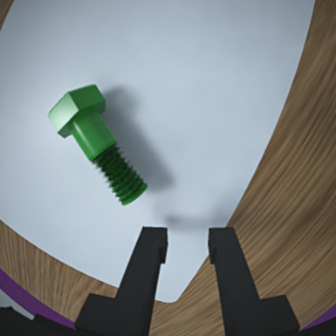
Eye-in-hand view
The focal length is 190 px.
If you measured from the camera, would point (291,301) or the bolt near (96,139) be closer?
The bolt near (96,139).
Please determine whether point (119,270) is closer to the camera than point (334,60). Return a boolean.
False
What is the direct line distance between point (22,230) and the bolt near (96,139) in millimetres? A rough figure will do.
Just about 163 millimetres.
